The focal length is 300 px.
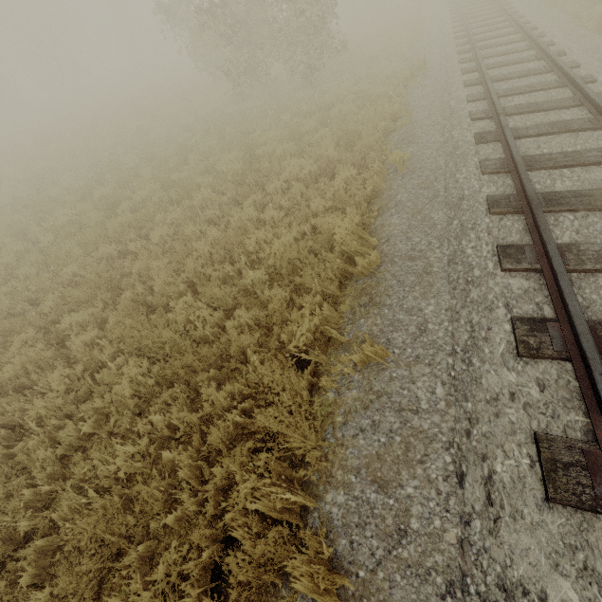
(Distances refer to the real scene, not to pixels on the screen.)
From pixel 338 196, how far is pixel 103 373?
5279mm

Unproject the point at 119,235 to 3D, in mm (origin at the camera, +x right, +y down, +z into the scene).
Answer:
(-4797, -1734, 8029)

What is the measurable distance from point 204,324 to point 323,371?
2.32 meters

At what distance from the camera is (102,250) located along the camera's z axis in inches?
268

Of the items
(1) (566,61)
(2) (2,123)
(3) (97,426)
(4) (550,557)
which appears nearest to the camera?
(4) (550,557)

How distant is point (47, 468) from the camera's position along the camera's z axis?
3.81 meters

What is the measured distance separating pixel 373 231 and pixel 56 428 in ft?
18.8

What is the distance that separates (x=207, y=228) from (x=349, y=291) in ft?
12.5

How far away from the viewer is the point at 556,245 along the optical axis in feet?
12.2

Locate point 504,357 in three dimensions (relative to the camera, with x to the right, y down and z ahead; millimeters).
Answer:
(2005, 559, 2988)

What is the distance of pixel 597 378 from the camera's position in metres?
2.47

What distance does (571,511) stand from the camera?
2144 mm

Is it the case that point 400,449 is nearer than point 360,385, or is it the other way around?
point 400,449

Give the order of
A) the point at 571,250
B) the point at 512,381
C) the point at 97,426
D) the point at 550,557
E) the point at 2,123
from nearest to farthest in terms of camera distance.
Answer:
the point at 550,557 → the point at 512,381 → the point at 571,250 → the point at 97,426 → the point at 2,123

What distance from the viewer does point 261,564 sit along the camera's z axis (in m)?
2.62

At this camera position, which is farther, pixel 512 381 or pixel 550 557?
pixel 512 381

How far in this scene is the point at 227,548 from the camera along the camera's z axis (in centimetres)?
304

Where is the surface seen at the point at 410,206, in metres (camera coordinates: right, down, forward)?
(1.93, -1.68, 5.36)

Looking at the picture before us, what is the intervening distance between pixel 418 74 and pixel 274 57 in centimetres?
689

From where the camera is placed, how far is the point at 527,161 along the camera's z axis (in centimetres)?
508

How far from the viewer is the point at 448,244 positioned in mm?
4459

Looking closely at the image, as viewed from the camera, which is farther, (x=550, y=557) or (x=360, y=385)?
(x=360, y=385)
